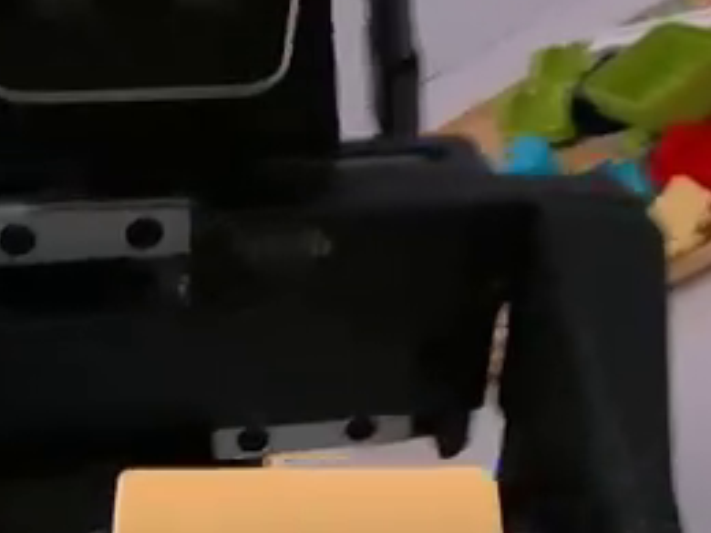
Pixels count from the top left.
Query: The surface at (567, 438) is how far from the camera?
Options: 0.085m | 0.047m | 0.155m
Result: 0.155m
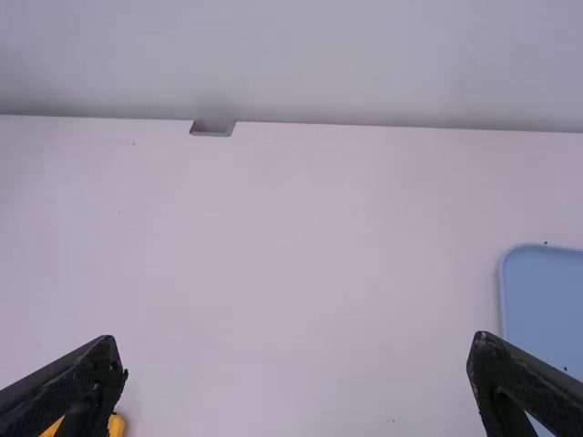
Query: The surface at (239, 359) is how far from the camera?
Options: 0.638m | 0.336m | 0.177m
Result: 0.336m
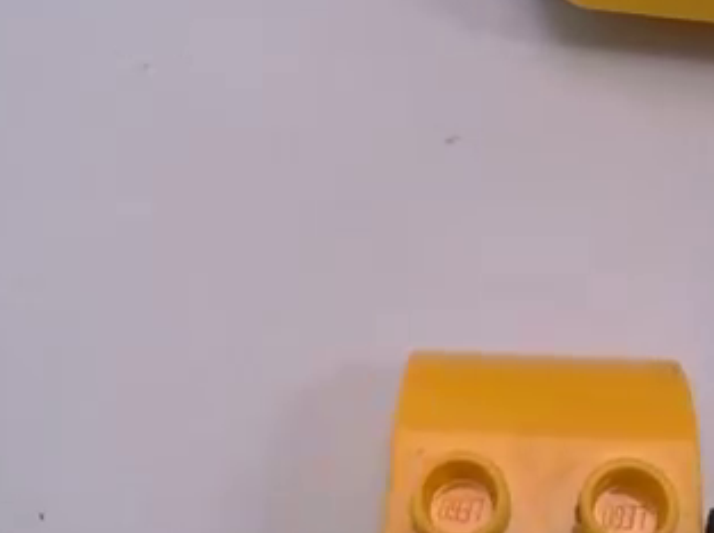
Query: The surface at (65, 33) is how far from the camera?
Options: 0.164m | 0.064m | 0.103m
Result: 0.164m
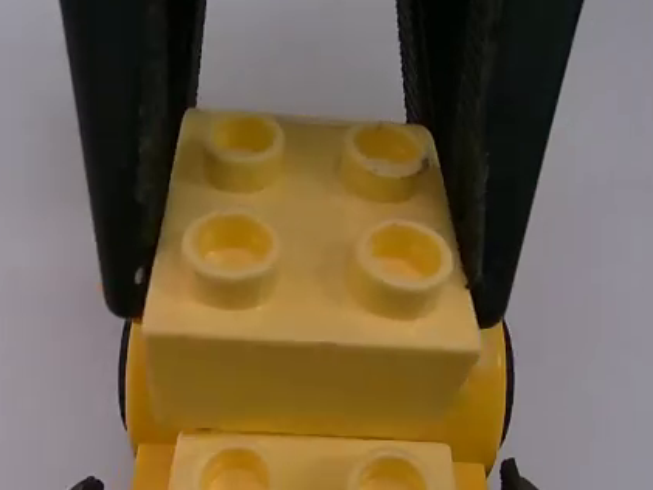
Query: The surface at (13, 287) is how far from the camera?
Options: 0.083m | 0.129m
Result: 0.129m
